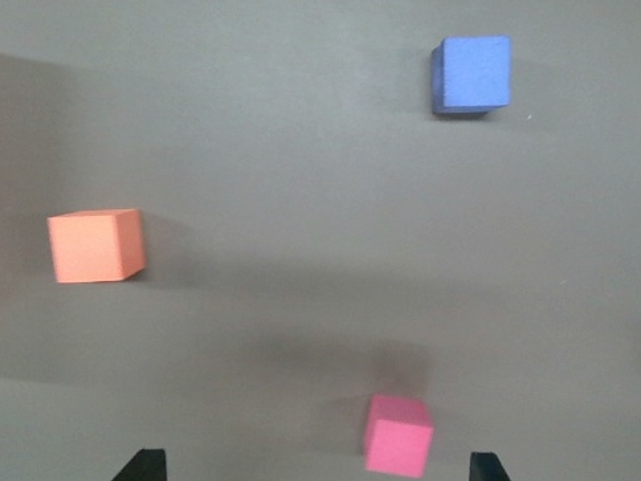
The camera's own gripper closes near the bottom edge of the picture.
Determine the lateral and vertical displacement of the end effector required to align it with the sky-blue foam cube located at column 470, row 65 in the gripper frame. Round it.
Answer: 11 cm to the right, 22 cm up
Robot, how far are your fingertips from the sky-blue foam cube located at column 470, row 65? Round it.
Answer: around 39 cm
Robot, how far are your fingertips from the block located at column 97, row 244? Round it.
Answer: around 39 cm
